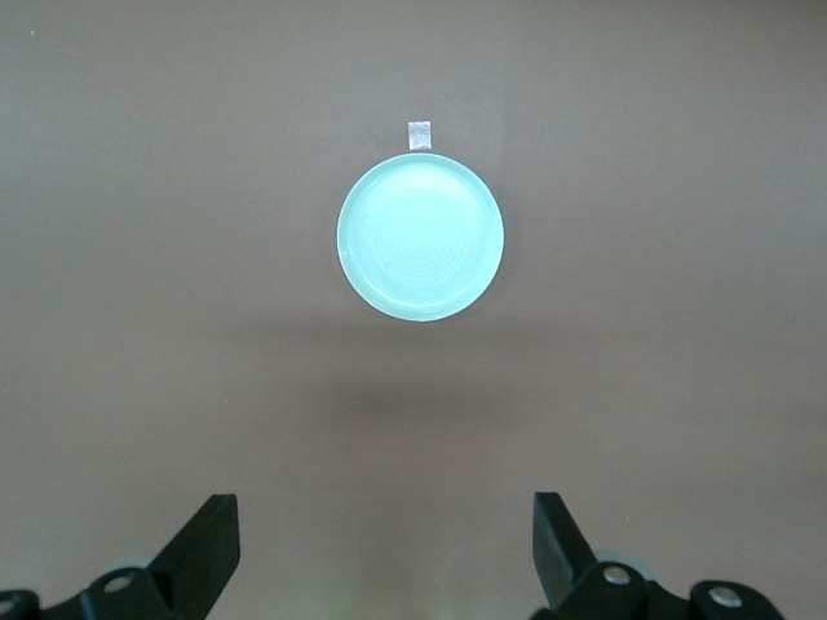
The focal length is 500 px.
[request] What is the projected distance from the fingertips to the green plate located at [420, 239] along the approach direction?
[reply] 41.9 cm
[request] Is the green plate located at [420, 239] positioned to the left or right of the gripper in this frame?
[reply] right
[request] In this camera frame, is the green plate located at [420, 239] above or below where the gripper is pointing, i.e. should it move up or down?
[reply] up
